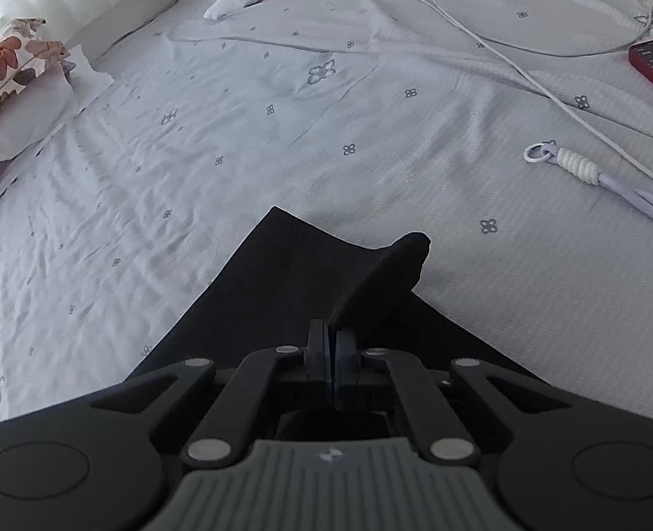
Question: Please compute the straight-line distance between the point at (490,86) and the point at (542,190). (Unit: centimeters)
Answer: 12.2 centimeters

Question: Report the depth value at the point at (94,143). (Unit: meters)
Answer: 0.696 meters

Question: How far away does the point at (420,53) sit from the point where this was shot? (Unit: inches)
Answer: 15.2 inches

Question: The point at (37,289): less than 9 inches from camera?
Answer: No

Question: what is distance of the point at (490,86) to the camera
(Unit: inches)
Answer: 12.3 inches

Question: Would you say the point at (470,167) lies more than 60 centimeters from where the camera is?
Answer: No

